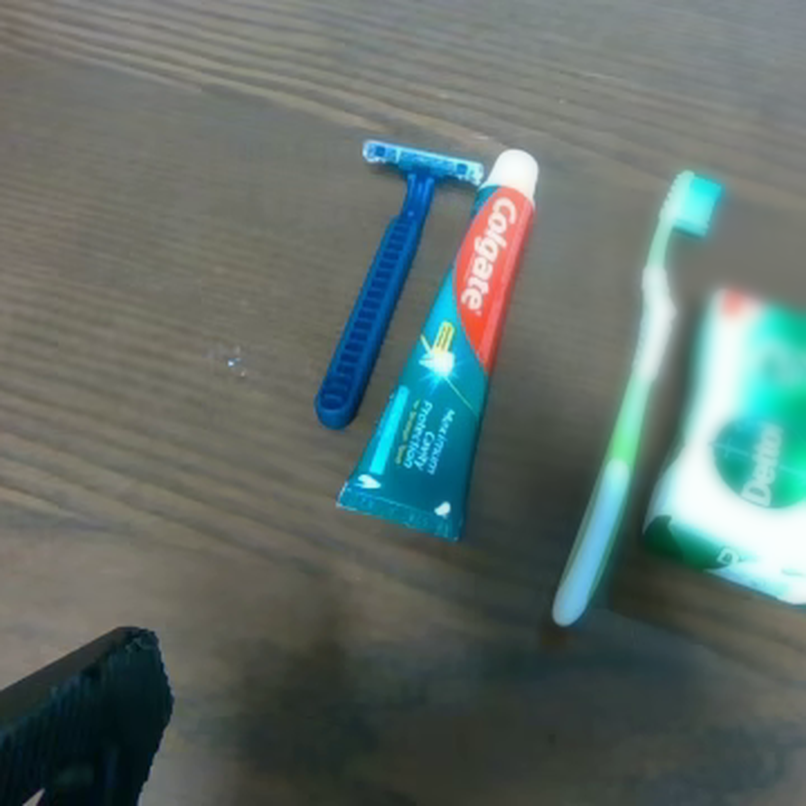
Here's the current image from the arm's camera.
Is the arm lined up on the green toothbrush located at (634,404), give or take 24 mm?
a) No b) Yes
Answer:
a)
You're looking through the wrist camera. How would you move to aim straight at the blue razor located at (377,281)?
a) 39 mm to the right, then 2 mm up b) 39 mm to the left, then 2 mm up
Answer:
b)
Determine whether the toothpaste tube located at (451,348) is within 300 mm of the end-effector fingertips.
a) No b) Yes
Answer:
b)
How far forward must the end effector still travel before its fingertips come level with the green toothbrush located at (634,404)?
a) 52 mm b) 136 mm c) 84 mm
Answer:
b)
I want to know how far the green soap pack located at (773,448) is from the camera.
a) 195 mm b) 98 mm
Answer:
a)
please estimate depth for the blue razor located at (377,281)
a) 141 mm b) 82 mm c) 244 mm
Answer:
c)
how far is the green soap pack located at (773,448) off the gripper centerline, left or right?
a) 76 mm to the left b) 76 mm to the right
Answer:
b)
